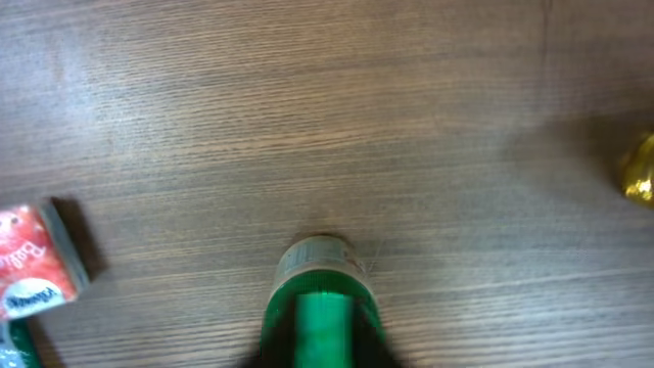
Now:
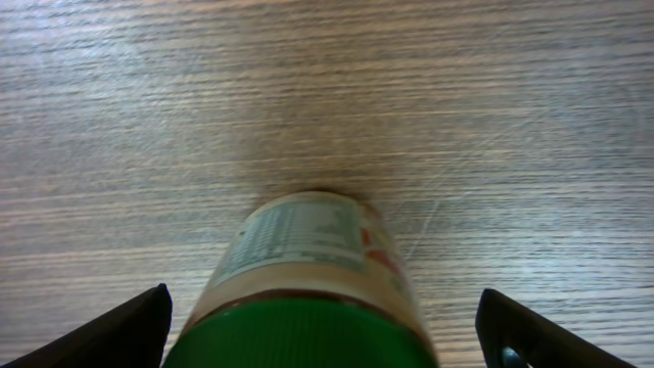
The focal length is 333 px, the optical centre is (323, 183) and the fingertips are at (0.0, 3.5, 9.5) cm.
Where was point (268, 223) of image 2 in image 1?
[302, 249]
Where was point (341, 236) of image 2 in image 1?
[335, 253]
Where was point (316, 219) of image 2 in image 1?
[323, 246]
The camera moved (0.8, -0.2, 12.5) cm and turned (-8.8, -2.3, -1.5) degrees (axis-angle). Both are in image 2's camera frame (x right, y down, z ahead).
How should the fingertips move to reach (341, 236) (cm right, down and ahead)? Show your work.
Match in image 1: (335, 253)
Lens distortion: small, but the shift is too small to rely on once the turn is undone
Depth by eye ≈ 9.1 cm
Right of the camera = (x - centre x) × depth / focal length = (341 - 323) × 9.1 / 333 = 0.5 cm
Down from the camera = (y - centre y) × depth / focal length = (236 - 183) × 9.1 / 333 = 1.4 cm
Offset = (right, down, depth) - fingertips = (0.5, 1.4, 9.1) - (0.0, 3.5, 9.5) = (0.5, -2.1, -0.4) cm
Between the fingers? no
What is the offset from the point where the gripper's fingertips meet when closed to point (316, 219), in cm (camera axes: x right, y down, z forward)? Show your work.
Match in image 1: (323, 246)
Lens distortion: small, but the shift is too small to rely on once the turn is undone
Depth by eye ≈ 9.9 cm
Right of the camera = (x - centre x) × depth / focal length = (316 - 323) × 9.9 / 333 = -0.2 cm
Down from the camera = (y - centre y) × depth / focal length = (219 - 183) × 9.9 / 333 = 1.1 cm
Offset = (right, down, depth) - fingertips = (-0.2, 1.1, 9.9) - (0.0, 3.5, 9.5) = (-0.2, -2.4, 0.4) cm
Between the fingers? no
